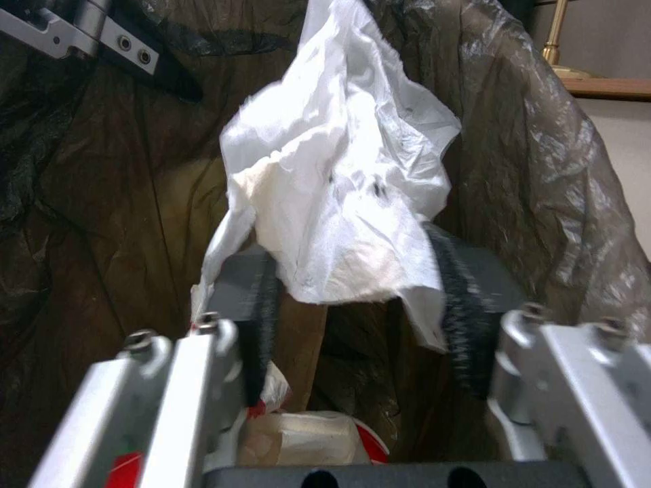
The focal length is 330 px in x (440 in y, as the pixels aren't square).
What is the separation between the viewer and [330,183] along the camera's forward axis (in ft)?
0.42

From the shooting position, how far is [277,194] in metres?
0.12

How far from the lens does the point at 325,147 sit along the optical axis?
0.415ft

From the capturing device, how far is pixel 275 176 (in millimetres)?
122
